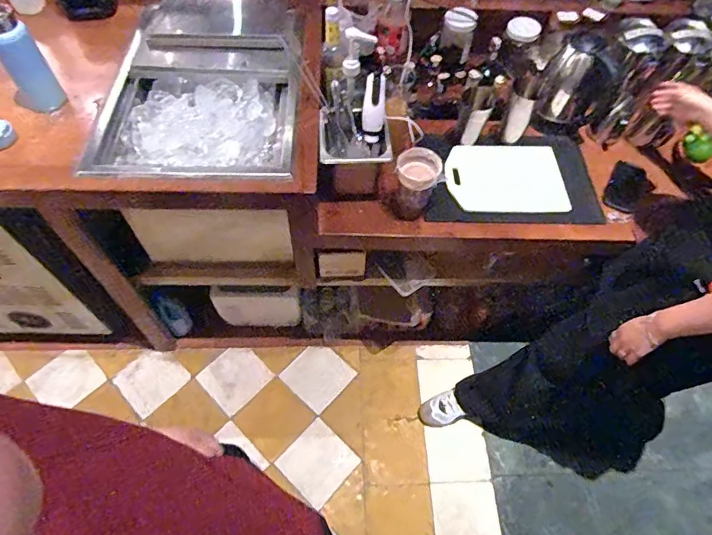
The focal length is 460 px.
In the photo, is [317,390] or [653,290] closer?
[653,290]

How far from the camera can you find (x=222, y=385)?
5.161ft

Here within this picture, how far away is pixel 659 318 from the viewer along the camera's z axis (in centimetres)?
87.3

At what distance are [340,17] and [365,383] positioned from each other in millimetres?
1129

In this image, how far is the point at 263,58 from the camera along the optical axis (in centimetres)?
116.2

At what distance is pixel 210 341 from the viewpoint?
5.449 ft

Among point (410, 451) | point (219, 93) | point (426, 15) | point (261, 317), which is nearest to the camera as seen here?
point (219, 93)

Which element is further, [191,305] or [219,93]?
[191,305]

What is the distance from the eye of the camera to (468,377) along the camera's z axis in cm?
157.8

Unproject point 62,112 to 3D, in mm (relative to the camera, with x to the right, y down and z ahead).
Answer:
(-659, -347, 1028)

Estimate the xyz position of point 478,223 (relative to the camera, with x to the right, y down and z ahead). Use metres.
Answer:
(0.302, -0.109, 1.123)

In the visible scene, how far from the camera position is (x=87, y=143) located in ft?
3.25

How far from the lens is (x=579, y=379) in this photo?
56.84 inches

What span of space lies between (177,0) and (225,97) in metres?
0.40

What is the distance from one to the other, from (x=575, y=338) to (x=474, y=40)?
0.96 meters

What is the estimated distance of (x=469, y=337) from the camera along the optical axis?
1676 millimetres

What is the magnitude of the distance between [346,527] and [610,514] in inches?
32.38

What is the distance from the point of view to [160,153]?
1.02 m

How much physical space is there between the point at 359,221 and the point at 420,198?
161mm

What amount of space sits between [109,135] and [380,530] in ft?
4.26

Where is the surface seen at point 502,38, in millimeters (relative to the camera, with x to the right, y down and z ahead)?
(425, -663, 1328)

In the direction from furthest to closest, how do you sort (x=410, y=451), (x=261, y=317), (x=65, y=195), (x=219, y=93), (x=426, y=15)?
(x=261, y=317)
(x=410, y=451)
(x=426, y=15)
(x=219, y=93)
(x=65, y=195)

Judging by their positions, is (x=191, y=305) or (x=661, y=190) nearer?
(x=661, y=190)
